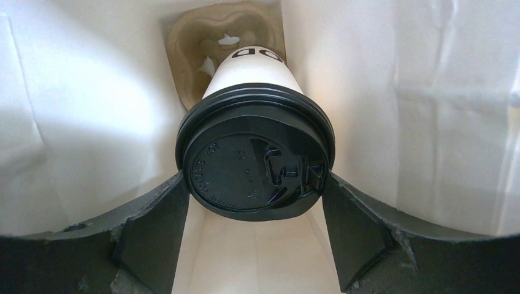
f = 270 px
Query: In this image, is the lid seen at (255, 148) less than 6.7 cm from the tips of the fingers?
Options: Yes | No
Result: Yes
